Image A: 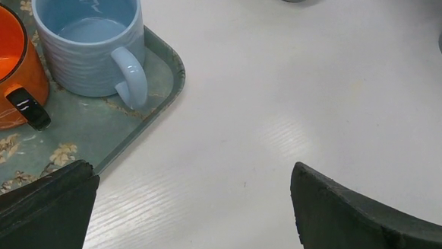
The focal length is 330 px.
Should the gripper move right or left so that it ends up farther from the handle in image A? Right
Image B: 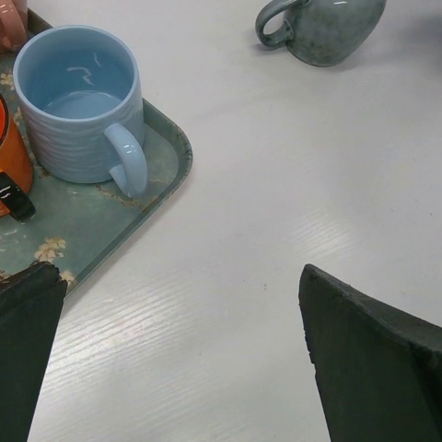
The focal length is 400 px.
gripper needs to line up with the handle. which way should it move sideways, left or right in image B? Left
